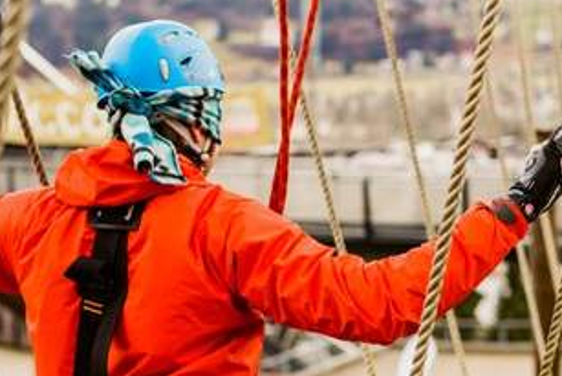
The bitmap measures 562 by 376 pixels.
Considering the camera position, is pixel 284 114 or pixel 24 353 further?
pixel 24 353

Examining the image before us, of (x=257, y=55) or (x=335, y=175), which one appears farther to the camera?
(x=257, y=55)

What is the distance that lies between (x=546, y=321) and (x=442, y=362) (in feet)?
51.9

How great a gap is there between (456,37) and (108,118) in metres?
50.0

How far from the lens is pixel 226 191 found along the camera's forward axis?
1.94 metres

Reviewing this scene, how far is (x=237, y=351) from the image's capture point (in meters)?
1.99

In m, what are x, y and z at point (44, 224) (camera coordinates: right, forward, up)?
(-0.36, 2.04, -0.06)

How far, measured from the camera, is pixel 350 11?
187 ft

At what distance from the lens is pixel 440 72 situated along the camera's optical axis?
155 ft

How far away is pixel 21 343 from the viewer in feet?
84.5

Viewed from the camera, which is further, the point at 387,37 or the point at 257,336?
the point at 387,37

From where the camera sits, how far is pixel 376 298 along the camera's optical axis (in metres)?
1.78

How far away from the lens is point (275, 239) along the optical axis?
184 centimetres

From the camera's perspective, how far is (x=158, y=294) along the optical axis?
1905mm

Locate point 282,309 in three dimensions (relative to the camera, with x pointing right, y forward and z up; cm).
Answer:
(0, 182, -17)

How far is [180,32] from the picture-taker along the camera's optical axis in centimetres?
205

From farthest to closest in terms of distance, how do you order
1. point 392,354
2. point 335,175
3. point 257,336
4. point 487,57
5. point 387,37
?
point 392,354 > point 335,175 > point 387,37 > point 257,336 > point 487,57

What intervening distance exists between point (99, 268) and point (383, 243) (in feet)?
34.5

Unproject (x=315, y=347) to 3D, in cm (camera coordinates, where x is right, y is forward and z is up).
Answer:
(57, 2135, -261)

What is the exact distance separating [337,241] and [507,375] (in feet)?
60.2

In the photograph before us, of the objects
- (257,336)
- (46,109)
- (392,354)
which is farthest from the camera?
(392,354)

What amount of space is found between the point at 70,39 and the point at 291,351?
2909 cm

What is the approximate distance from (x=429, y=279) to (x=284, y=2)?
26.3 inches
